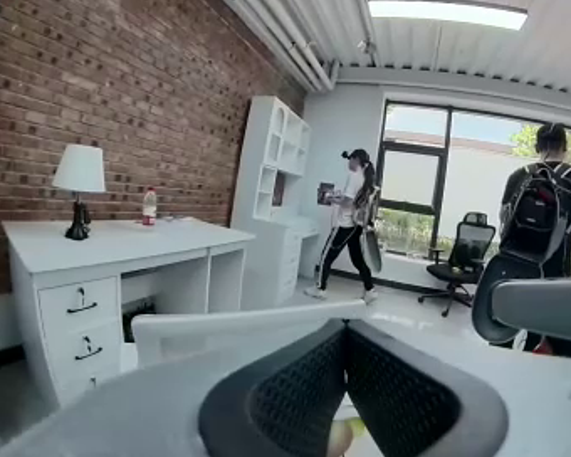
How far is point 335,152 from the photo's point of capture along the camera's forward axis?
3263 millimetres

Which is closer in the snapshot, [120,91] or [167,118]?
[120,91]

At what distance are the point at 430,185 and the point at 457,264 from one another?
1150 mm

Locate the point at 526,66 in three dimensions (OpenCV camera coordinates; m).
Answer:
(2.696, -1.837, 1.709)

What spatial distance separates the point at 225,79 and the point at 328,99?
1.740 m

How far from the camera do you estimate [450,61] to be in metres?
2.204

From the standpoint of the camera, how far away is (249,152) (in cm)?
232.7

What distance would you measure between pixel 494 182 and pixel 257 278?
3.205 meters

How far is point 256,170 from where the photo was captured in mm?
2309

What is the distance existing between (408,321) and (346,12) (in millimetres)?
3108

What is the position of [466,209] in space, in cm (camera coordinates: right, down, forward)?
(239.2, -20.7, 284.2)

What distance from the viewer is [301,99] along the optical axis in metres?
3.270

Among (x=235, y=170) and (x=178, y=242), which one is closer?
(x=178, y=242)

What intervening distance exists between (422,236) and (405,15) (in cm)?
268.1

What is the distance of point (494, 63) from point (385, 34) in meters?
1.388

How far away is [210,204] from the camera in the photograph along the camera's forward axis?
7.413 ft

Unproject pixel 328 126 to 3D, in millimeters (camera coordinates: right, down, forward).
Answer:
(556, -1397, 3273)

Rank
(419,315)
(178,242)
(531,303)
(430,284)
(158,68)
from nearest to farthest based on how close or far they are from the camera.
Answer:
(531,303), (178,242), (158,68), (419,315), (430,284)

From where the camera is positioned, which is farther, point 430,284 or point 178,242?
point 430,284

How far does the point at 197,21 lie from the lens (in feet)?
5.075

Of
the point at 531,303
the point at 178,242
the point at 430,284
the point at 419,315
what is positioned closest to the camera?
the point at 531,303

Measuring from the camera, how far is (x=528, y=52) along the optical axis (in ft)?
4.936

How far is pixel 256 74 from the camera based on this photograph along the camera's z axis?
7.618 ft
